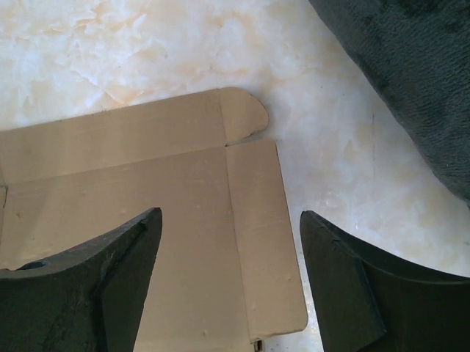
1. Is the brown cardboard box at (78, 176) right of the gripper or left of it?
The brown cardboard box at (78, 176)? left.
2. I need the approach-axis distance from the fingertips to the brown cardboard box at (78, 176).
12.3 cm ahead.
